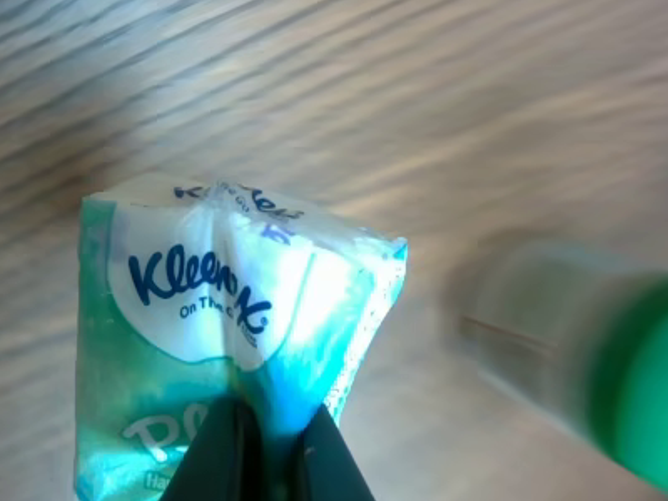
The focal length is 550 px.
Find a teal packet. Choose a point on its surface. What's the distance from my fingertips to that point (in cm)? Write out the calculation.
Where the fingertips would meet: pixel (260, 427), depth ≈ 9.5 cm
Teal packet: pixel (239, 289), depth ≈ 8.3 cm
Forward = object depth - fingertip depth = 8.3 - 9.5 = -1.2 cm
Right of the fingertips ≈ -0.3 cm
Down from the fingertips ≈ -2.5 cm
Distance = √(forward² + right² + down²) = √((-1.2)² + (-0.3)² + (-2.5)²) = 2.8 cm
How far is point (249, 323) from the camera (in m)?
0.08
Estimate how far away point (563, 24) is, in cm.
21.9
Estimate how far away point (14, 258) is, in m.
0.17
